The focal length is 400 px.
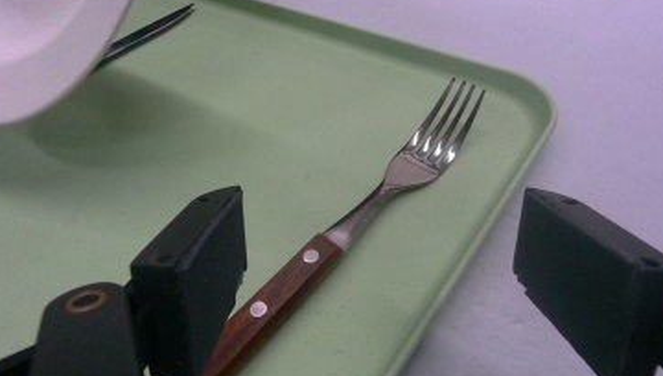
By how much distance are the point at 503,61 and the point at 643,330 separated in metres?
0.213

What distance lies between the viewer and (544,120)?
195 millimetres

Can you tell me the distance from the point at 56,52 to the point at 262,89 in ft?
0.341

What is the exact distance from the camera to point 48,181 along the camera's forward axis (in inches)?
8.58

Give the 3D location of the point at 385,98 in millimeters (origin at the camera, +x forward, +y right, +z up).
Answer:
(229, 31, 51)

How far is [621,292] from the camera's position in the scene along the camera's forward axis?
68mm

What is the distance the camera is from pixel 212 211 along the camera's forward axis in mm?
83

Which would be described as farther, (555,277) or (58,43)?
(58,43)

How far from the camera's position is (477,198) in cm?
17.9

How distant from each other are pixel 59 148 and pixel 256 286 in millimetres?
158

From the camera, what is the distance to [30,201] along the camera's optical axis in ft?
0.687

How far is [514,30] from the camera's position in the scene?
0.264 m

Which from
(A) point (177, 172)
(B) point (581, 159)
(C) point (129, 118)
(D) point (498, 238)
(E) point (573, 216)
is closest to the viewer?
(E) point (573, 216)

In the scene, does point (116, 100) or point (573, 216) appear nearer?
point (573, 216)

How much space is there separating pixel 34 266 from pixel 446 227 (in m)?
0.186

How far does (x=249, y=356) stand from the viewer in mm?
141

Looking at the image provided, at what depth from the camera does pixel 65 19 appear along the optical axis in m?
0.196

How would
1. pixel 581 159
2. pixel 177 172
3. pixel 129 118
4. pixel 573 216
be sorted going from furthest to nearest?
pixel 129 118 > pixel 177 172 > pixel 581 159 > pixel 573 216

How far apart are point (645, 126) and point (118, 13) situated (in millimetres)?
257

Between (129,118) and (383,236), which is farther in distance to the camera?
(129,118)

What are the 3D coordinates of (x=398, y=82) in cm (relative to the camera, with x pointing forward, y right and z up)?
(23.6, 4.0, 6.3)

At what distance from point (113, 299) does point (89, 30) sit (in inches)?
6.58

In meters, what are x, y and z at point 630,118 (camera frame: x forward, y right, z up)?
(0.202, 0.155, 0.036)
